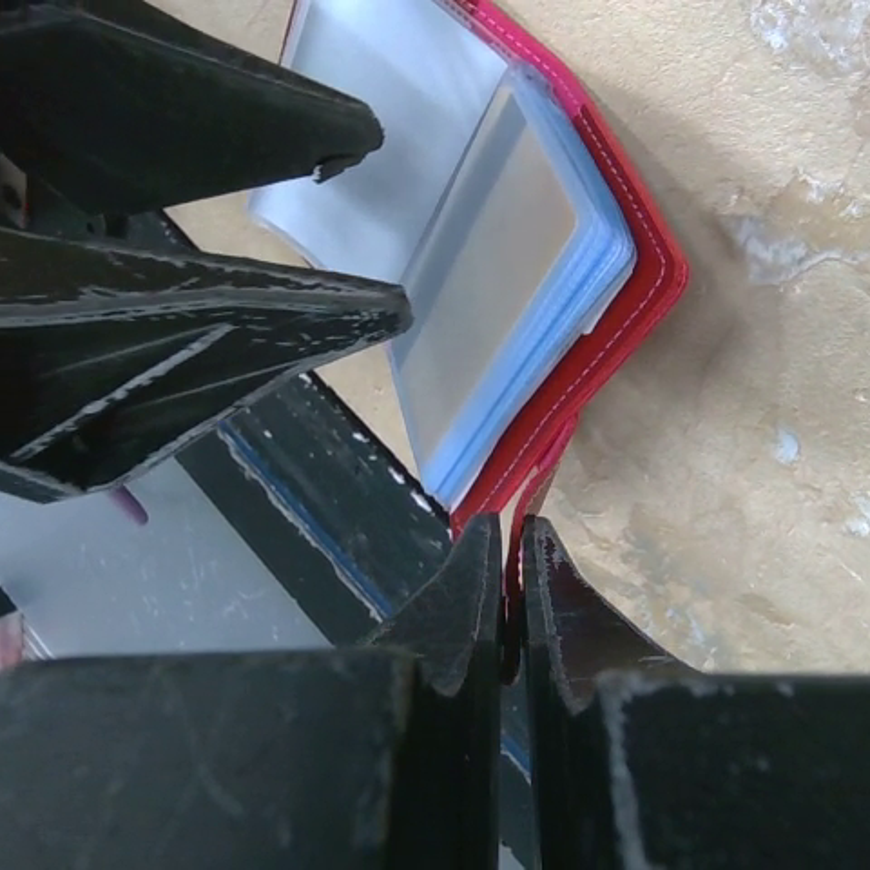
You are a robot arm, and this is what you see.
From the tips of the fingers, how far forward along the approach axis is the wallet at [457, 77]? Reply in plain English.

I'd say 10.3 centimeters.

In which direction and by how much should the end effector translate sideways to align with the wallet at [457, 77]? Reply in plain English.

1.5 centimeters to the left, approximately.

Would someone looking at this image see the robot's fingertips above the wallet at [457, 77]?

No.

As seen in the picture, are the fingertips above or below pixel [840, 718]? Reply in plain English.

In the picture, the fingertips are above pixel [840, 718].

